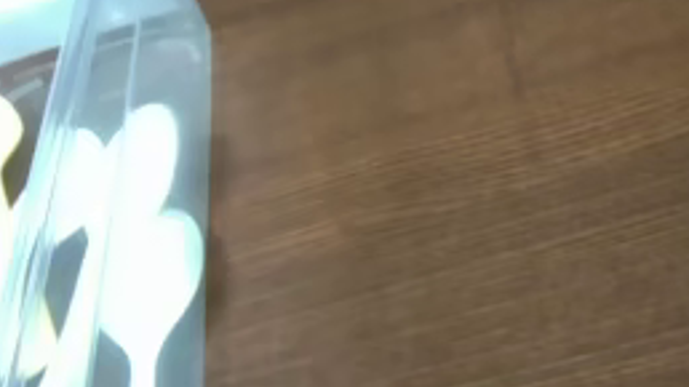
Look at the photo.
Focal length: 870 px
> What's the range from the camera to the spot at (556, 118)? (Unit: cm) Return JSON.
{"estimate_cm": 30.9}
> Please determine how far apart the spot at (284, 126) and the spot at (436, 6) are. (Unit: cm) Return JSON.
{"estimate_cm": 8.5}
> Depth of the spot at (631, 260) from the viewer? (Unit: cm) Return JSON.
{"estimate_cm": 26.1}
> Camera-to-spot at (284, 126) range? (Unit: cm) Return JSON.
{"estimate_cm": 35.8}
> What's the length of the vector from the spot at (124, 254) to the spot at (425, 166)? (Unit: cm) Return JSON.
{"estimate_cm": 10.7}
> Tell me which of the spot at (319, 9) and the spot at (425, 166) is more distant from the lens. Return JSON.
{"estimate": "spot at (319, 9)"}
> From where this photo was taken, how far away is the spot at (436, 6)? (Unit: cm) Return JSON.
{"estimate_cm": 37.6}
